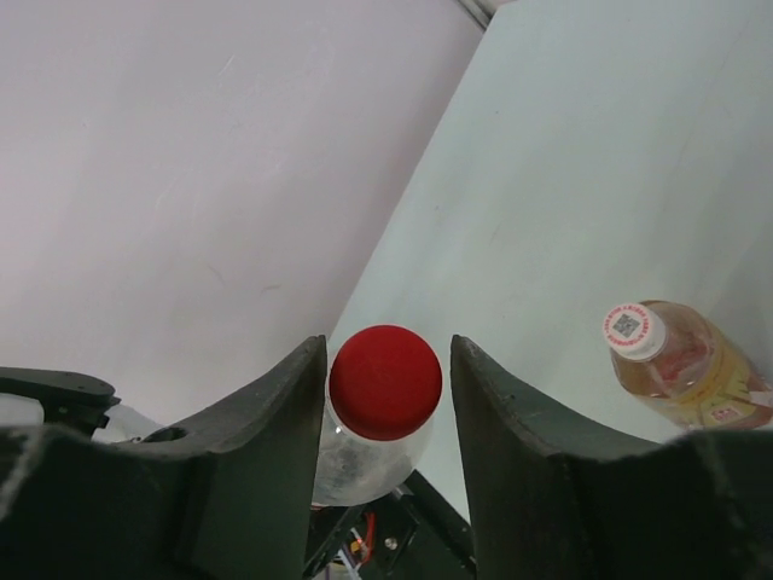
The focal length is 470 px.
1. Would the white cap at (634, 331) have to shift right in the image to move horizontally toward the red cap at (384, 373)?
No
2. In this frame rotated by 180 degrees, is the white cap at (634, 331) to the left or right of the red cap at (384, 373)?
Left
